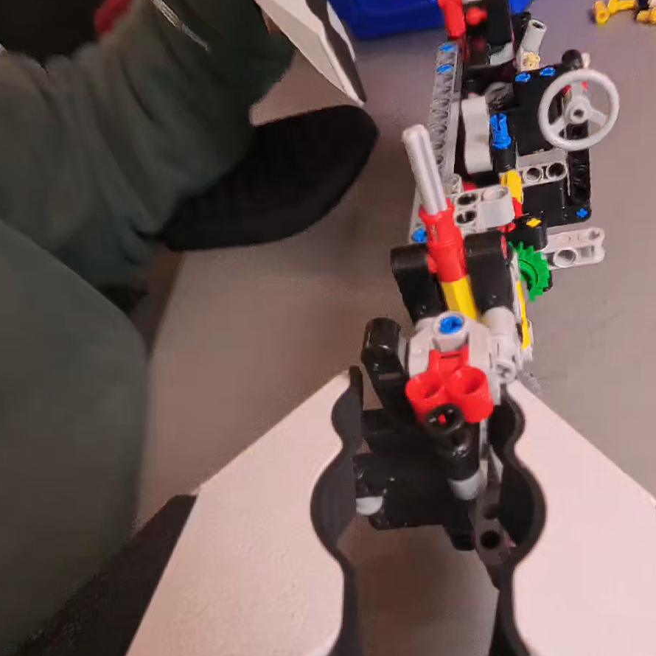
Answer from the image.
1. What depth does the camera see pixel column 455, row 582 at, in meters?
roughly 0.187 m
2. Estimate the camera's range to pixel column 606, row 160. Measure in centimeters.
roughly 29.7 cm
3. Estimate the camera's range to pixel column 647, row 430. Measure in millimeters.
roughly 185 mm
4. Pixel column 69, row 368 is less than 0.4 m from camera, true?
yes
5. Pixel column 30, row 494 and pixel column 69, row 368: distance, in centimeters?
roughly 8.0 cm
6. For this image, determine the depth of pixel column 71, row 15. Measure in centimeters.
roughly 117.8 cm
